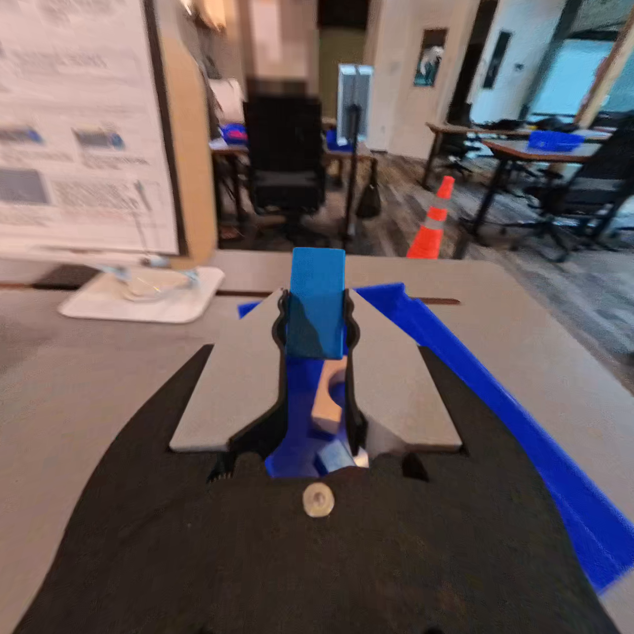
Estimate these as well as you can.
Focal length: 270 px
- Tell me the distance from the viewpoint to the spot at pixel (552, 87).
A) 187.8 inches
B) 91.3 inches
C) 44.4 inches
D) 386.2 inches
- A
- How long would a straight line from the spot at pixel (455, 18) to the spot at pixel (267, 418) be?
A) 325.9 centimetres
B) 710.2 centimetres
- B
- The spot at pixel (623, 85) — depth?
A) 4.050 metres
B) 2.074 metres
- A
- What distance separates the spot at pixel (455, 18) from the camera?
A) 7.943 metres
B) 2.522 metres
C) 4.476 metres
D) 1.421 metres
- C
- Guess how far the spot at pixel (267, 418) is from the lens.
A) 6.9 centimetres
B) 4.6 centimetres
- A
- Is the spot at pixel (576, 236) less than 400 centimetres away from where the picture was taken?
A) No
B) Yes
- B
